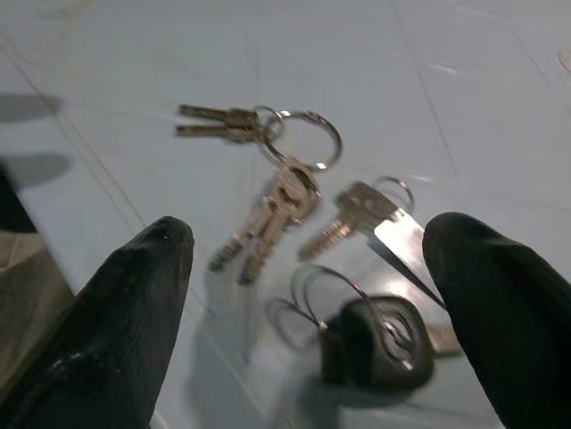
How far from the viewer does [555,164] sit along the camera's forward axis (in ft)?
0.717

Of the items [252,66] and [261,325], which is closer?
[261,325]

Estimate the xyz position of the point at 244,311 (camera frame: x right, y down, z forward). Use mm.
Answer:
(-15, 37, 132)

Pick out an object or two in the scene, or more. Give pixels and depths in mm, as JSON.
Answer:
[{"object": "black fob", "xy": [380, 344], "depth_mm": 124}]

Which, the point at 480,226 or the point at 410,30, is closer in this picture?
the point at 480,226

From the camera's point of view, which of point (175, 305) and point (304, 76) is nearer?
point (175, 305)

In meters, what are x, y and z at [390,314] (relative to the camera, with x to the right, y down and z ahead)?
(0.038, 0.038, 0.132)

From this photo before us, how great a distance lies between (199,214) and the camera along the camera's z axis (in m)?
0.152

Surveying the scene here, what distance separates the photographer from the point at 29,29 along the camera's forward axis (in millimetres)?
199

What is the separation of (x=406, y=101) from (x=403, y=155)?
51mm

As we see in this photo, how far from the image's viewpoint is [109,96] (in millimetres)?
182

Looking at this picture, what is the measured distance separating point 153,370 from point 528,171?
0.222m

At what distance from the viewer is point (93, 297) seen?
0.064m

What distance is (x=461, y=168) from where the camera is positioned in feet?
0.654

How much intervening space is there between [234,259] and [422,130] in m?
0.138

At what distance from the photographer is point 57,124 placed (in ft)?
0.543

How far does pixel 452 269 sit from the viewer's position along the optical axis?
0.297ft

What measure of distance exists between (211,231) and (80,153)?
2.72 inches
